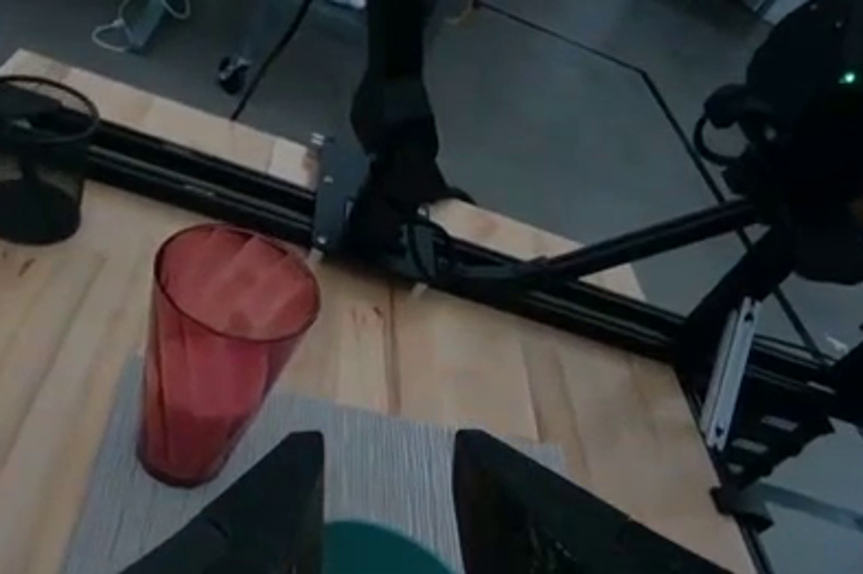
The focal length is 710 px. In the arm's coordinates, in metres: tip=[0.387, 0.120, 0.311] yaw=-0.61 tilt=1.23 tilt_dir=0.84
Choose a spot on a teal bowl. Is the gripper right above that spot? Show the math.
Teal bowl: pixel (384, 570)
Spot straight below the gripper: below the image
Gap right in the image ≈ 0.102 m
Gap up in the image ≈ 0.161 m
Image right, in the arm's axes = (cos(yaw), sin(yaw)) = (cos(-0.61), sin(-0.61)) = (0.820, -0.573)
Image up, in the arm's axes = (-sin(yaw), cos(yaw)) = (0.573, 0.820)
Move = gap right × image right + gap up × image up = 0.102 × (0.820, -0.573) + 0.161 × (0.573, 0.820) = (0.176, 0.074) m
Target = tip + move = (0.387, 0.120) + (0.176, 0.074) = (0.563, 0.194) m
Distance to move = √(0.176² + 0.074²) = 0.191 m
Lined up (within 0.02 m)? 0.191 ≥ 0.02, so no
